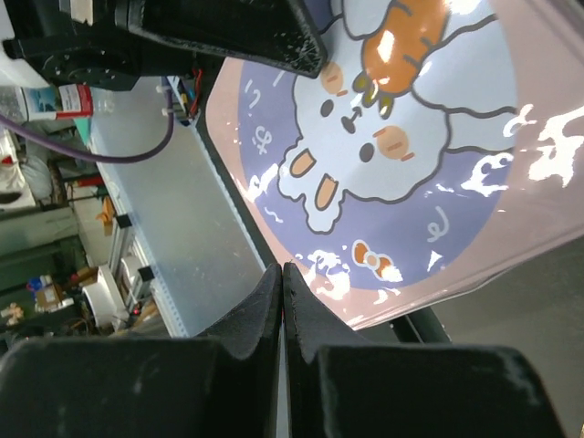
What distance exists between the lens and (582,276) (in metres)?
0.165

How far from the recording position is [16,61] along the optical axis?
0.843 ft

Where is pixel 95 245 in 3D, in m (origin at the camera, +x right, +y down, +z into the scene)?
(-2.550, 0.298, 4.606)

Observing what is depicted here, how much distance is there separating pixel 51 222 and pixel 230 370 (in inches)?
227.52

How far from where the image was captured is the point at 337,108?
0.170 metres

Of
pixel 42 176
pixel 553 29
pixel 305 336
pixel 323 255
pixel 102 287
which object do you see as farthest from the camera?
pixel 42 176

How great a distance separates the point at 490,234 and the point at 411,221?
0.033 metres

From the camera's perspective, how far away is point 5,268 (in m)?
4.578

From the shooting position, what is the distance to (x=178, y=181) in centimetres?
49.1

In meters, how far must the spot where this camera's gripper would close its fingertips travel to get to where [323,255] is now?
0.056

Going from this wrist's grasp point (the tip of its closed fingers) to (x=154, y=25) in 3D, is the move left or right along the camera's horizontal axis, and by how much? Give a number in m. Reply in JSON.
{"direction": "left", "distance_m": 0.050}

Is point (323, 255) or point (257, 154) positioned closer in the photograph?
point (323, 255)

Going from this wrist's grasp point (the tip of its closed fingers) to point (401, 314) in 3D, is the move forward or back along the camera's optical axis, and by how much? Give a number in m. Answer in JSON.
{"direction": "forward", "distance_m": 0.024}

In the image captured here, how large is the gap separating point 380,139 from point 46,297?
432.7cm

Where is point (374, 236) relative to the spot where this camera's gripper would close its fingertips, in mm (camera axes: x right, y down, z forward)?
(43, -13, 23)

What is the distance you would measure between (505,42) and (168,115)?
403 mm

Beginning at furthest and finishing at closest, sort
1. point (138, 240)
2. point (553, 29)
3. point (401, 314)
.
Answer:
point (138, 240) > point (401, 314) > point (553, 29)

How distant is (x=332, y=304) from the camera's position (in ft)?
0.670

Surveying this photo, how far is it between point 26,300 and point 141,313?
436.9cm

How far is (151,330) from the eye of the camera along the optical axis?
85.5cm

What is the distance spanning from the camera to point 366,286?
0.600 ft

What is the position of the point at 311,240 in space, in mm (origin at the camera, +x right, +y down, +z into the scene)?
(11, 10, 205)

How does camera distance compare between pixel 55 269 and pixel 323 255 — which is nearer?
pixel 323 255

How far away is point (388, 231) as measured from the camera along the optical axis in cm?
16.5

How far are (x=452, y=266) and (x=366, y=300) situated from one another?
5.3cm

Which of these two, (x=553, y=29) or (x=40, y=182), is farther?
(x=40, y=182)

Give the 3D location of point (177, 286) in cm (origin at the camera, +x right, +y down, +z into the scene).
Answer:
(-19.6, 11.1, 61.0)
